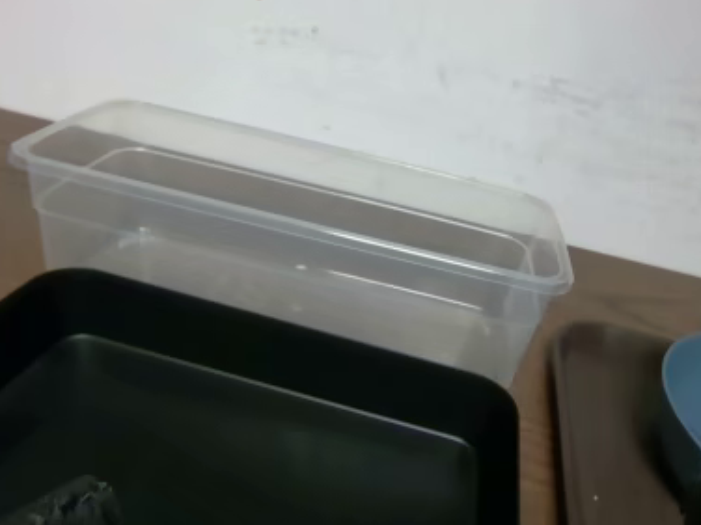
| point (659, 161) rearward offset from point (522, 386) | 0.165 metres |
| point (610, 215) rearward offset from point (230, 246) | 0.255 metres |
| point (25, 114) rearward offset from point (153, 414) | 0.336 metres |
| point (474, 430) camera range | 0.331 metres |
